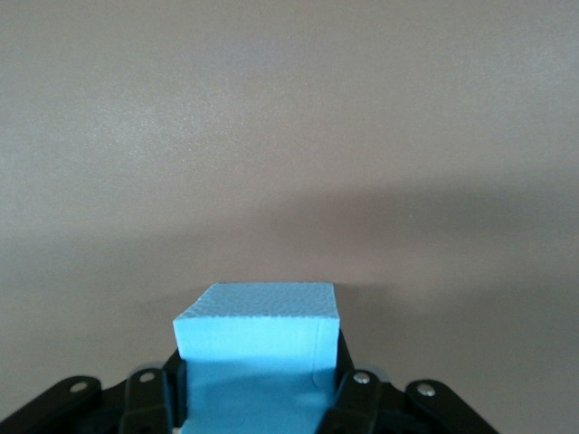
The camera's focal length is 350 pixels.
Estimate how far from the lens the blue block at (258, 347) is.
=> 4.8 inches or so.
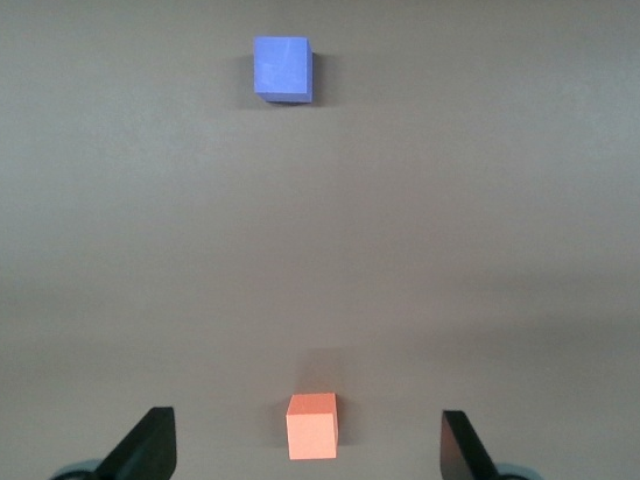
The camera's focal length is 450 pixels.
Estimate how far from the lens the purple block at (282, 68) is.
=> 19.8 inches or so.
